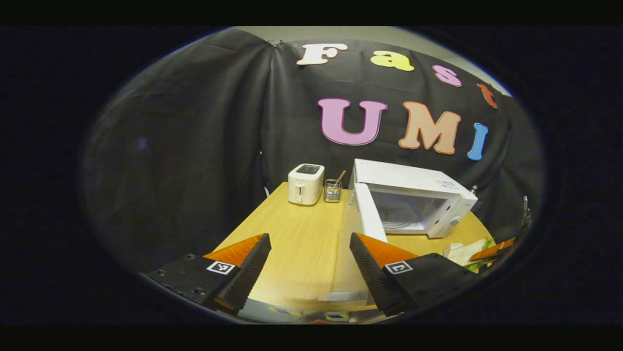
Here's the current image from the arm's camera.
pixel [256, 83] distance to camera = 60.1 cm
camera range to pixel [260, 142] = 78.8 cm
z offset pixel [215, 115] from pixel [437, 184] = 7.3 cm
line length pixel [222, 106] to pixel [260, 142] = 32.8 cm
straight-line distance pixel [289, 77] to pixel [437, 184] = 85.7 cm
measured depth of pixel [222, 106] = 48.9 cm
pixel [326, 177] range from camera = 79.4 cm
